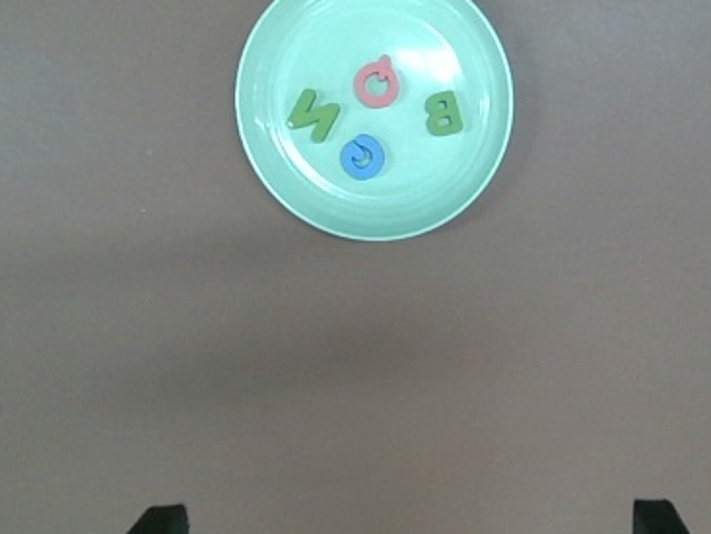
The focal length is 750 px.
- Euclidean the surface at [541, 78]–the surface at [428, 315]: 7.8 in
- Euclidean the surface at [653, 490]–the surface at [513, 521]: 4.6 in
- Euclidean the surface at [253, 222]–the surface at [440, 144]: 6.1 in
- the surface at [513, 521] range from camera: 23.9 in
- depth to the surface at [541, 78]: 21.1 in
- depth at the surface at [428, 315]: 23.0 in
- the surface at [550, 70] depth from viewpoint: 21.0 in
